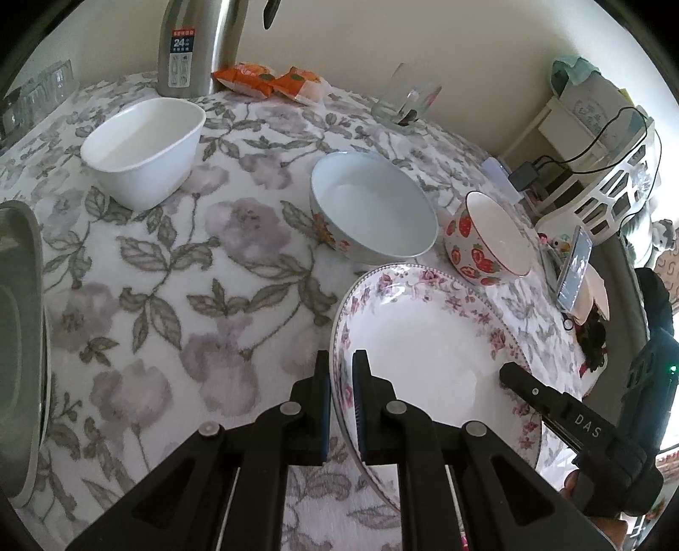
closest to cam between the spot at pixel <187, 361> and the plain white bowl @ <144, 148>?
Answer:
The spot at pixel <187, 361>
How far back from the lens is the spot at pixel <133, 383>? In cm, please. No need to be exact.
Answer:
~13 centimetres
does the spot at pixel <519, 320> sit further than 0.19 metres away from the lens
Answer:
Yes
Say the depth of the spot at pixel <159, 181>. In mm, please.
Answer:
~159 millimetres
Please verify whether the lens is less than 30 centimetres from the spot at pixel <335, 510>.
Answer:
Yes
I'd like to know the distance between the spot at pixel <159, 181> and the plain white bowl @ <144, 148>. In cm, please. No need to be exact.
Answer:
~9 centimetres
